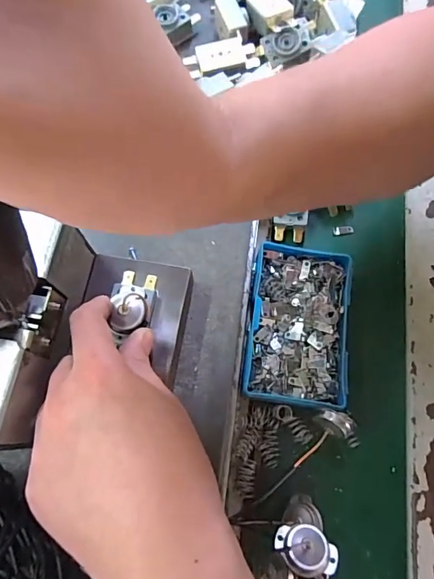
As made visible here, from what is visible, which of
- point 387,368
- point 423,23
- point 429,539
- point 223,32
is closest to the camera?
point 423,23

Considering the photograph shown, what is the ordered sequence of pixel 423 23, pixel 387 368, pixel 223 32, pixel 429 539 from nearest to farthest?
pixel 423 23
pixel 429 539
pixel 387 368
pixel 223 32

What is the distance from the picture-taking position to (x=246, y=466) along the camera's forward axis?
0.949 feet

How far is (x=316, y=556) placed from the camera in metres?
0.246

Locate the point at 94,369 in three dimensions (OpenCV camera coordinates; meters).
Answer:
(-0.055, 0.036, 0.193)

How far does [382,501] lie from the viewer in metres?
0.291

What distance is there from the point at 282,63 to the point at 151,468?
326 mm

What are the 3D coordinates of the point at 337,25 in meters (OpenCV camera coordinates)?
(0.101, -0.221, 0.357)

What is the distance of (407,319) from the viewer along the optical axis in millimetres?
333

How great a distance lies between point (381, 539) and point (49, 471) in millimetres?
223

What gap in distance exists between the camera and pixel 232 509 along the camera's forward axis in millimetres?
285

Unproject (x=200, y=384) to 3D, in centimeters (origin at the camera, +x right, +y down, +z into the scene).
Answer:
(-1.1, 6.3, 28.6)

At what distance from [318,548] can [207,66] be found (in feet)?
1.154

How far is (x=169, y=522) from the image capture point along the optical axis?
158 millimetres

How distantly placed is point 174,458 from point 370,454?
0.187 m

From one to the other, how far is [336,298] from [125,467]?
0.208 meters

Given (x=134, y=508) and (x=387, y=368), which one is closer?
(x=134, y=508)

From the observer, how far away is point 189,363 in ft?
0.950

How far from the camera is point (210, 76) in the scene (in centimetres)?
33.8

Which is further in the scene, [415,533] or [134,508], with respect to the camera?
[415,533]

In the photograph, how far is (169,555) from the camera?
154 millimetres

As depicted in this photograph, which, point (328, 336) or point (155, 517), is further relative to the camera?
point (328, 336)

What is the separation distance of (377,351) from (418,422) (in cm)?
5.8
